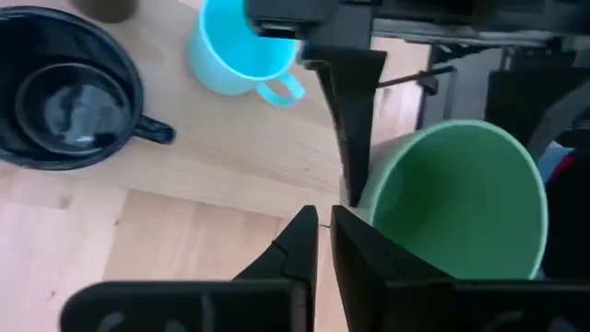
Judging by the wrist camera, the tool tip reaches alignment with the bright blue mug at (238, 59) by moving up.
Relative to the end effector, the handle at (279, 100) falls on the left.
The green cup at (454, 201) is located 9.0 centimeters from the end effector's fingertips.
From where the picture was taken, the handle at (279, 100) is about 32.7 centimeters away.
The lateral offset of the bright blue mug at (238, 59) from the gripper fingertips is 7.7 centimeters to the left.
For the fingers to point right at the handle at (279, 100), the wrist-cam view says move up.
